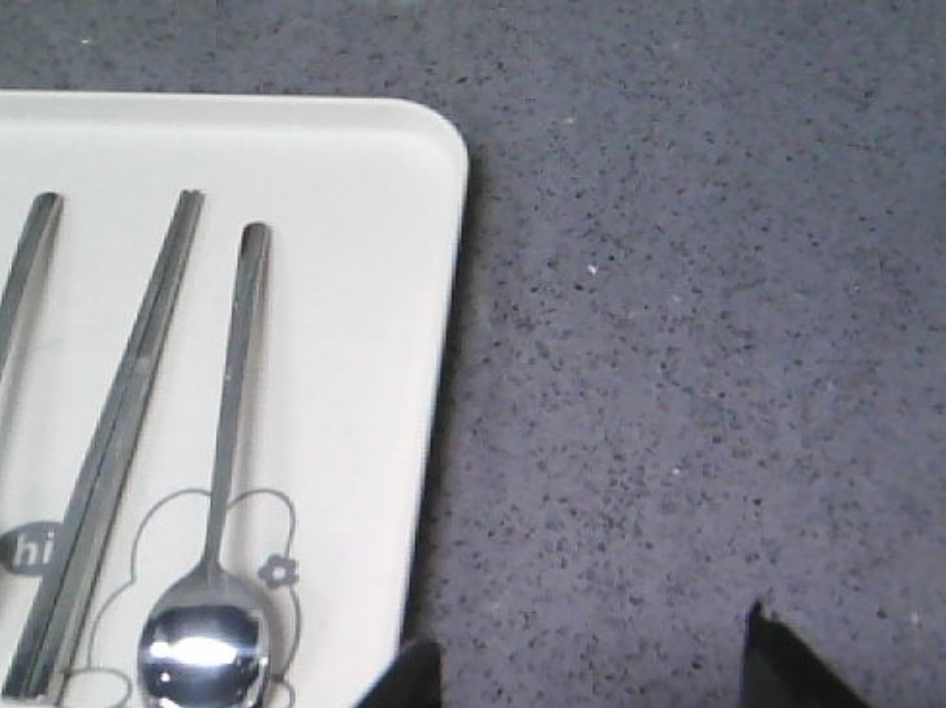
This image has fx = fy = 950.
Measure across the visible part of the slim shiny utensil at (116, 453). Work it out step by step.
True size ≈ 16.4 cm
Edge pixels: (28, 702), (192, 240)
Size in pixels = √((192 − 28)² + (702 − 240)²) = 490 px
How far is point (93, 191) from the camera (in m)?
0.353
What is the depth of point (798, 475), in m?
0.294
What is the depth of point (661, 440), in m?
0.301
